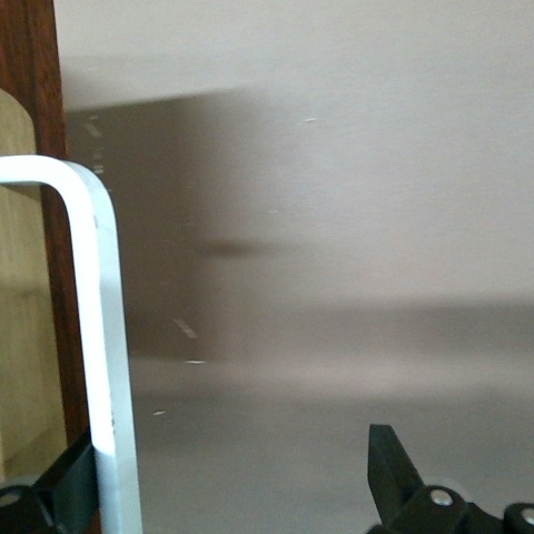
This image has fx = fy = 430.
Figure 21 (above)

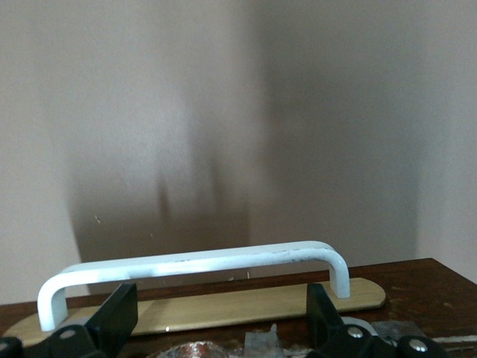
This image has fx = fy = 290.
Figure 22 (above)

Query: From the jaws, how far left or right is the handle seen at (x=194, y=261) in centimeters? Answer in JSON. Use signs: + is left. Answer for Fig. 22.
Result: {"left_cm": 1.4}
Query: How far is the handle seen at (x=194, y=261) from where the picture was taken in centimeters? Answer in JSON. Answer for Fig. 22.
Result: {"result_cm": 15.0}
